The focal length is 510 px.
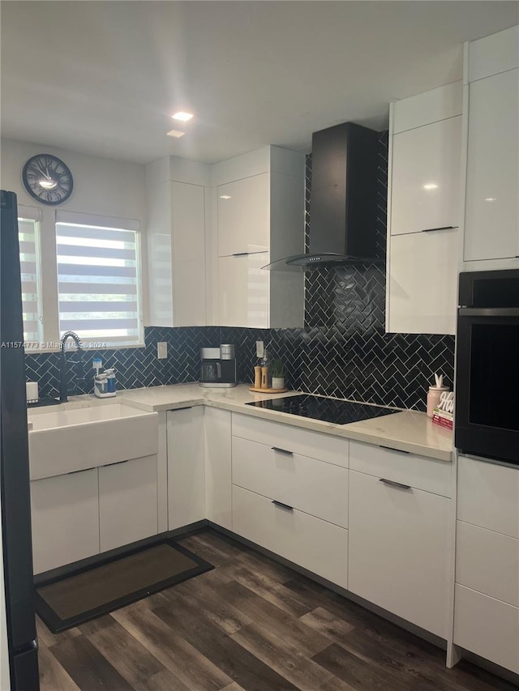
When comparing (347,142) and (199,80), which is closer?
(199,80)

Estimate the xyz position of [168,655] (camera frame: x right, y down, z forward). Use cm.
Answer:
(-39, 131, 217)

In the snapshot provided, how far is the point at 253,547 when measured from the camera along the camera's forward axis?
3084 mm

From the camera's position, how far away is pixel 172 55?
2.01m

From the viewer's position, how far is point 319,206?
2861mm

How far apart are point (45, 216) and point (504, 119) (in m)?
2.58

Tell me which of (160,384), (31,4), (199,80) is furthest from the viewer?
(160,384)

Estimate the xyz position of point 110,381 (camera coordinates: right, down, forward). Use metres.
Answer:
(-0.98, 0.24, 3.39)

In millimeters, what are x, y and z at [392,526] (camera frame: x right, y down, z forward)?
(588, 805, 2270)

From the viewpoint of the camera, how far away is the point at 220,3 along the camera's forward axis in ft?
5.49

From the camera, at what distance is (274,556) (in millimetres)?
2941

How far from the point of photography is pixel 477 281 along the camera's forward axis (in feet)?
6.34

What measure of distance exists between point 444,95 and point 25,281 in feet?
8.27

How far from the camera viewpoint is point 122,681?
202 centimetres

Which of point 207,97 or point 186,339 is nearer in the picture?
point 207,97

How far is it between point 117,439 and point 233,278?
4.33ft

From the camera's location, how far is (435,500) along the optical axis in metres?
2.11

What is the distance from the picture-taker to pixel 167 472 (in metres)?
3.18

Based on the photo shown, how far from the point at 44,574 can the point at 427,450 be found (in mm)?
2092

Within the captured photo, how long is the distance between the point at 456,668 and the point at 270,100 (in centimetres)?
263

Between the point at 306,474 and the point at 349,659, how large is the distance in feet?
2.75

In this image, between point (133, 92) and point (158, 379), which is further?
point (158, 379)

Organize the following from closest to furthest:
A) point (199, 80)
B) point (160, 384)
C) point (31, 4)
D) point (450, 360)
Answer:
point (31, 4) < point (199, 80) < point (450, 360) < point (160, 384)
